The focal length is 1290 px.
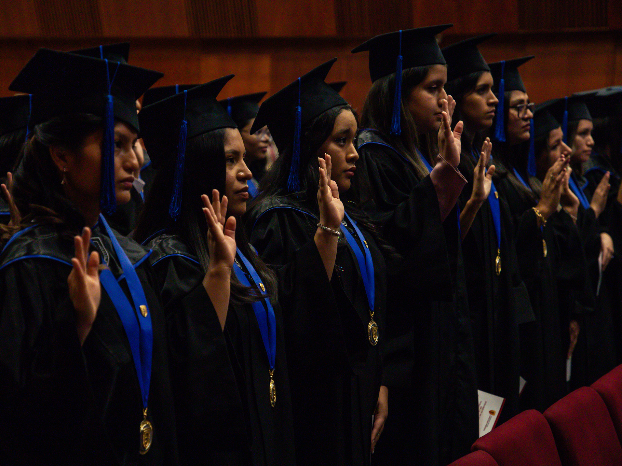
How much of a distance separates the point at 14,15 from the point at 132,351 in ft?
32.0

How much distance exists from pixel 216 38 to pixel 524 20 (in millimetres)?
3380

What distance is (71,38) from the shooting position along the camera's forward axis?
1273cm

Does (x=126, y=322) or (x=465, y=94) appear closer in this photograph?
(x=126, y=322)

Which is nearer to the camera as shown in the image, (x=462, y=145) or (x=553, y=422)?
(x=553, y=422)

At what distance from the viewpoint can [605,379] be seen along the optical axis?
4.86 meters

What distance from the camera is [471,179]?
251 inches

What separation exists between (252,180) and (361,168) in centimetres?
317

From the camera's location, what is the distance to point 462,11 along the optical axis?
14.0 meters

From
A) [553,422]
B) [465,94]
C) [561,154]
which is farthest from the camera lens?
[561,154]

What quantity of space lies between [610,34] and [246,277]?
36.2 feet

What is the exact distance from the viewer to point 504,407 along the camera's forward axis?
22.0 ft

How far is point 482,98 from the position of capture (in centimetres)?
665

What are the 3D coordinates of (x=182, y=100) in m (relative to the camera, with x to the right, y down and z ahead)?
(-0.41, -0.43, 4.18)

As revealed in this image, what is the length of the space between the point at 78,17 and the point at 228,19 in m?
1.68

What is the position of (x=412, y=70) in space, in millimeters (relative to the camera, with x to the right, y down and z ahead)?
(454, -727, 5777)

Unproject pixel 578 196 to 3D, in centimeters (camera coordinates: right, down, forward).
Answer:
(183, -25, 886)

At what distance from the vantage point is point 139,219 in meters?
4.33

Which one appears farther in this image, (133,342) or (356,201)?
(356,201)

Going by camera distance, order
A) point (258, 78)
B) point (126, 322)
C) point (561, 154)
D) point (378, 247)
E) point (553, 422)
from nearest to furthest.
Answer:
point (126, 322) → point (553, 422) → point (378, 247) → point (561, 154) → point (258, 78)

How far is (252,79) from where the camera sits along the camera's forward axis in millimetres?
13926

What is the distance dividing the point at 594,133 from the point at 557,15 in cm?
370

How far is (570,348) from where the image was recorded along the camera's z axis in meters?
8.44
